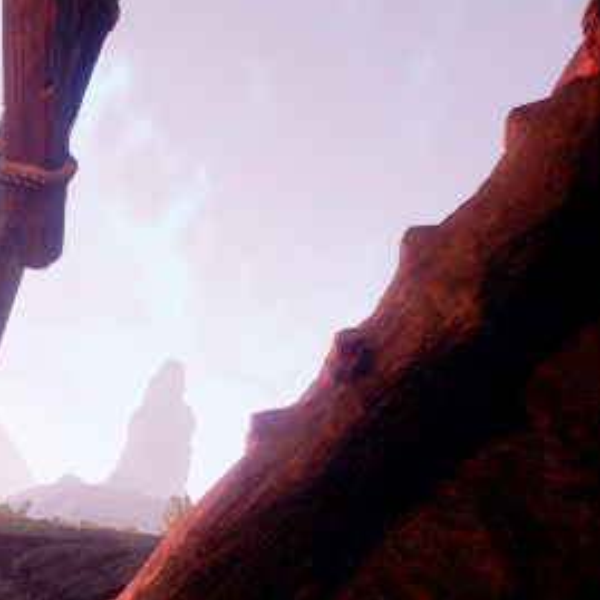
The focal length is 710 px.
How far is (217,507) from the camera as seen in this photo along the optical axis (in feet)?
6.72

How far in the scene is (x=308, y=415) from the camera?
2260mm

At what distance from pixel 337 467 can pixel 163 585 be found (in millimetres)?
638

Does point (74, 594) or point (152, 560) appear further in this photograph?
point (74, 594)

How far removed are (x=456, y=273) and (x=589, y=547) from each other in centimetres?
99

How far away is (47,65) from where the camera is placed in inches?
100

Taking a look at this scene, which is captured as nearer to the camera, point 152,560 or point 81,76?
point 152,560

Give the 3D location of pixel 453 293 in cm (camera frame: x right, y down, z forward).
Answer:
(49, 0, 253)

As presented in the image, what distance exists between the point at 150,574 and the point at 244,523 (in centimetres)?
32

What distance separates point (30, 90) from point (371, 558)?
201 cm

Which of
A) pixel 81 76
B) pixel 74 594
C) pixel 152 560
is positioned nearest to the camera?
pixel 152 560

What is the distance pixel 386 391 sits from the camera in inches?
91.6

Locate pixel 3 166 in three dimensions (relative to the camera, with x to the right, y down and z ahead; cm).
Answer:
(-111, -50, 263)

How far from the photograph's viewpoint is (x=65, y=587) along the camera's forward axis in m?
4.38

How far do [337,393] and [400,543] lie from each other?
21.5 inches

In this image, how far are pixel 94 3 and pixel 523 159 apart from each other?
1.87 metres

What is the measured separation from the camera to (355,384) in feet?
7.62

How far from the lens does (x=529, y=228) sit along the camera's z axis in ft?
9.16

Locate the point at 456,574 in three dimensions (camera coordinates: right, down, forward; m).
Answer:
(0.49, 0.88, 2.28)

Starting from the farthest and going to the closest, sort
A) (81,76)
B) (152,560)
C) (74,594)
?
(74,594) → (81,76) → (152,560)

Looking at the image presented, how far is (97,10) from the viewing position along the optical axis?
3211 mm

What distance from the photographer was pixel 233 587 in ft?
6.51
